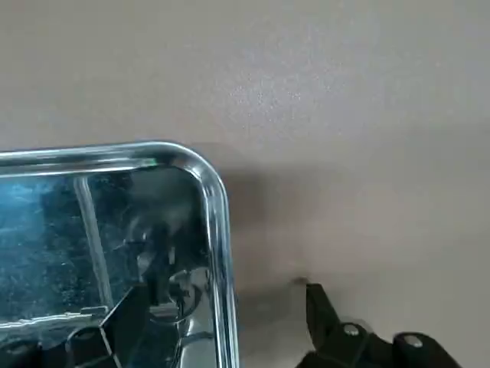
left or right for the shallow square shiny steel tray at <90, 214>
Left for the shallow square shiny steel tray at <90, 214>.
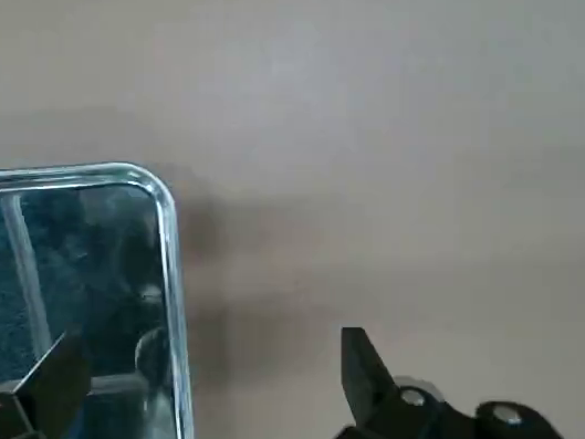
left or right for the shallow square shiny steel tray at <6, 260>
Left for the shallow square shiny steel tray at <6, 260>.
